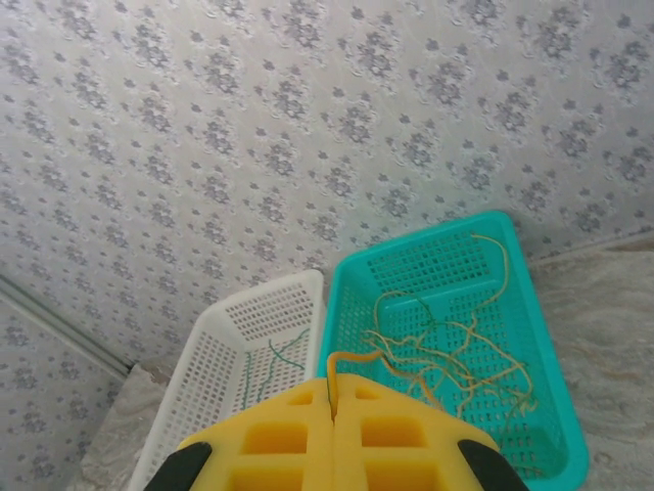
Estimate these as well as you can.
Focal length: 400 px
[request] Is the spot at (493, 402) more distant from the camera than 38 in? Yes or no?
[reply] No
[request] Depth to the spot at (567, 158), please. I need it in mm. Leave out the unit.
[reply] 492
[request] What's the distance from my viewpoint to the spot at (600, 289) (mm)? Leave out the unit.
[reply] 499
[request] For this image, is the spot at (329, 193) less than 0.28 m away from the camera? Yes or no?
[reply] No
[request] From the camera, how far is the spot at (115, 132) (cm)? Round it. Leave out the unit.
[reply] 55
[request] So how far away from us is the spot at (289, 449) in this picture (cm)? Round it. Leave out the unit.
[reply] 7
